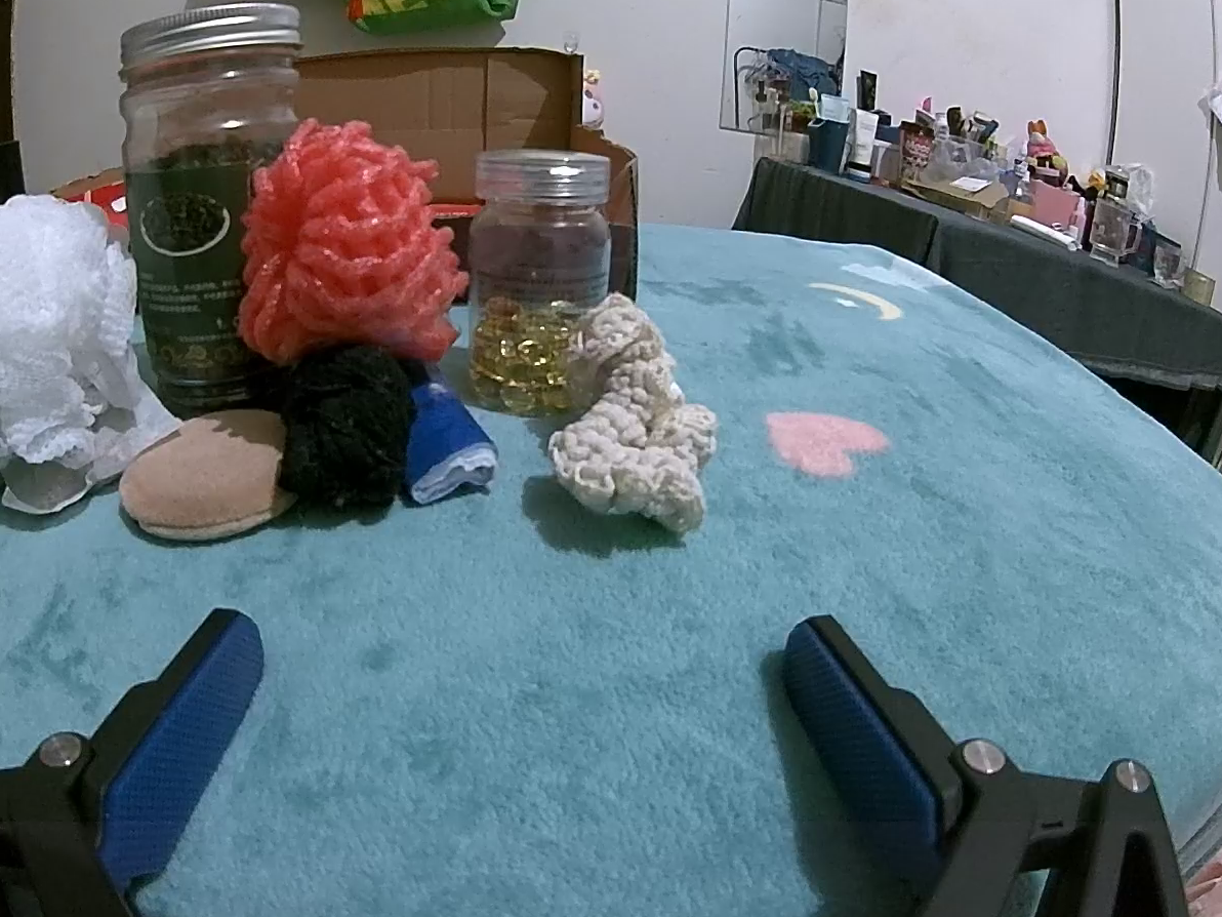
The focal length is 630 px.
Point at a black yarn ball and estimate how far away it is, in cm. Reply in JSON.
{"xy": [343, 434], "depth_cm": 13.4}
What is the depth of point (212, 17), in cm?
12.3
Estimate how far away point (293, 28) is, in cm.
14.5
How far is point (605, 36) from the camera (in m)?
1.097
